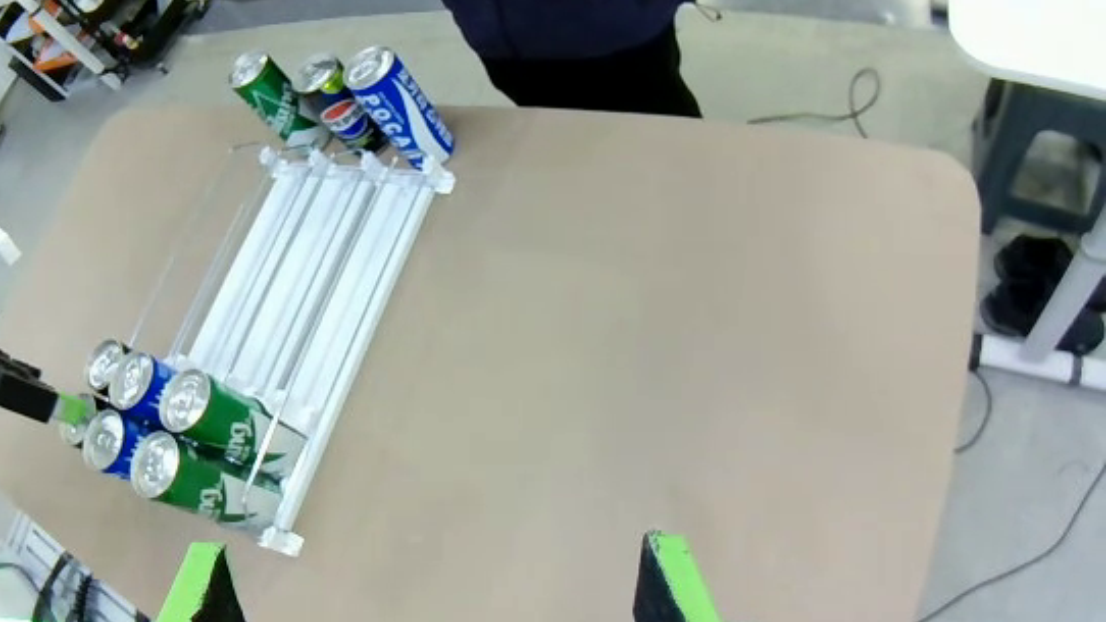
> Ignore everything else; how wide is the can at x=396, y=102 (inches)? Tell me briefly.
It's about 2.0 in across.
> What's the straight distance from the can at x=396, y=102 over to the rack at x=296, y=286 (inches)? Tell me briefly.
Roughly 8.2 in in a straight line.
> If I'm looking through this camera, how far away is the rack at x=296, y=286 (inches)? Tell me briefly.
The camera is 28.6 in from the rack at x=296, y=286.
